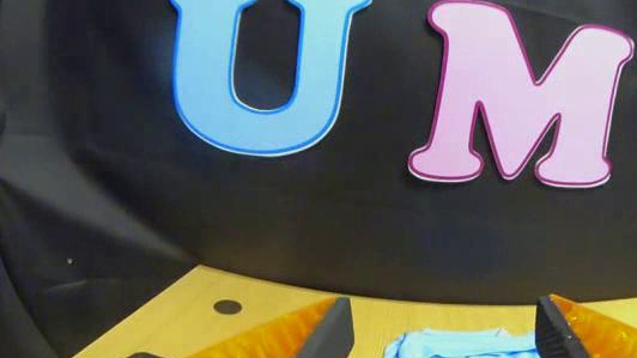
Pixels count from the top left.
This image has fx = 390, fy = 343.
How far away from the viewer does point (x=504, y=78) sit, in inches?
19.7 in
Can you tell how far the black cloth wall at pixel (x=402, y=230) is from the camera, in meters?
0.628 m
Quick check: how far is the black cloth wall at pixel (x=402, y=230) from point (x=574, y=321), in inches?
20.5 in
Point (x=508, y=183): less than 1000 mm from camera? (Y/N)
Y
